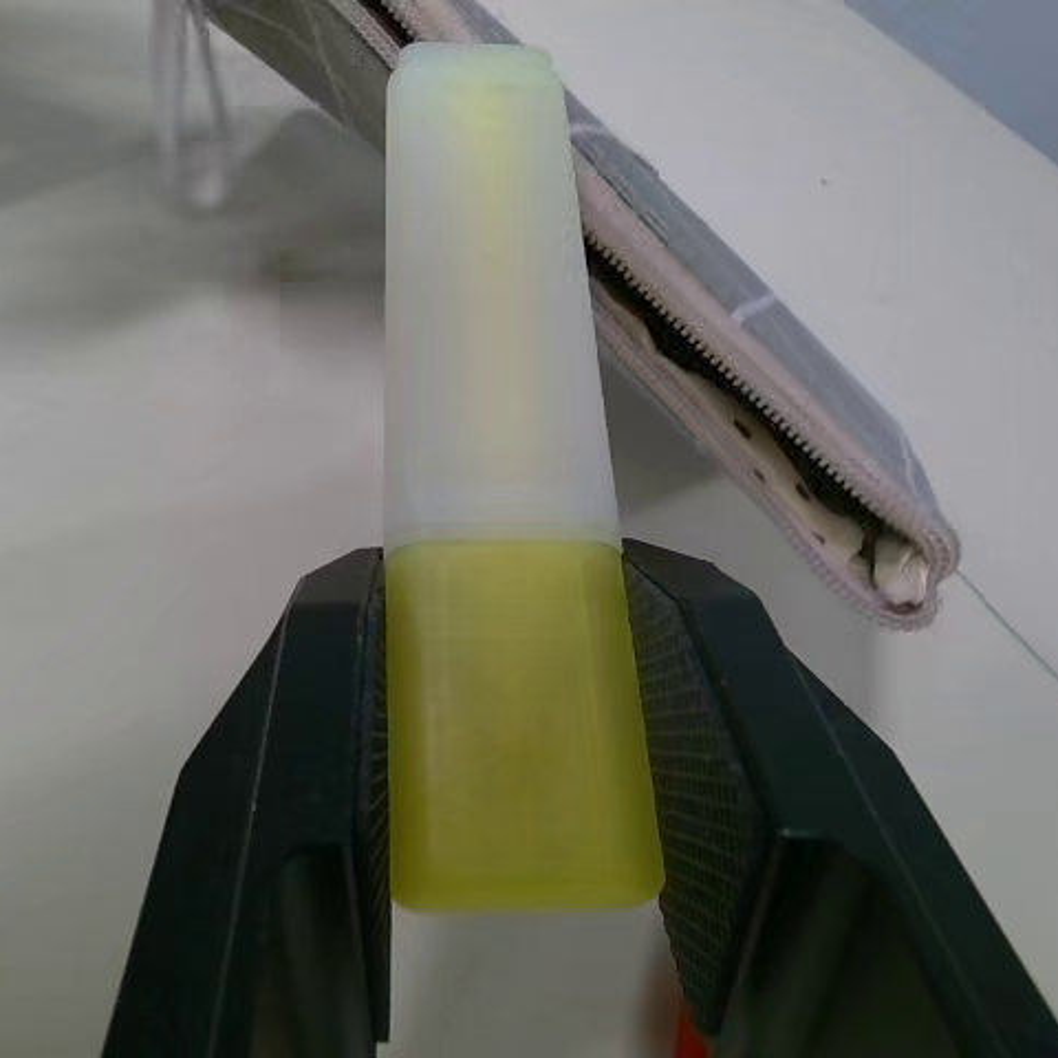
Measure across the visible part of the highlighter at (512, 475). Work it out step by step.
Actual size ≈ 2.5 cm
Endpoints: (386, 479), (611, 473)
Apparent size = √((611 - 386)² + (479 - 473)²) = 225 px
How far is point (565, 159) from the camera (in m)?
0.120
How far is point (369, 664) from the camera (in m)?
0.072
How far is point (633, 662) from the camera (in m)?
0.084
